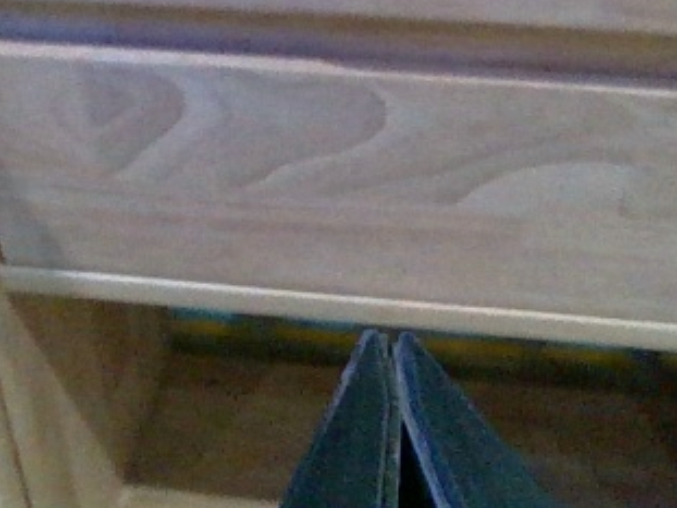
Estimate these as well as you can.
[request] Can you measure pixel (281, 7) to pixel (140, 158), in cm? Number only.
[reply] 12.0
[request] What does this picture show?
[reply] A blurry close-up of pale wooden furniture with visible grain, with a dark gripper pointing toward an open space beneath a horizontal board.
[request] How far does the shelf located at (486, 182) lie from the point of view of this shot, in cm? Number only.
[reply] 43.6
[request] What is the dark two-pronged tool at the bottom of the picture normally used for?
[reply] Gripping and picking things up.
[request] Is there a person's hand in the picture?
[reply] No, there isn't.
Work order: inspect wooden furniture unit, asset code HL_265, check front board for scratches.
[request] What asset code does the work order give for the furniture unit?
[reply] The asset code given is HL_265.
[request] please estimate depth for pixel (140, 158)
(Unit: cm) Number only.
[reply] 44.9
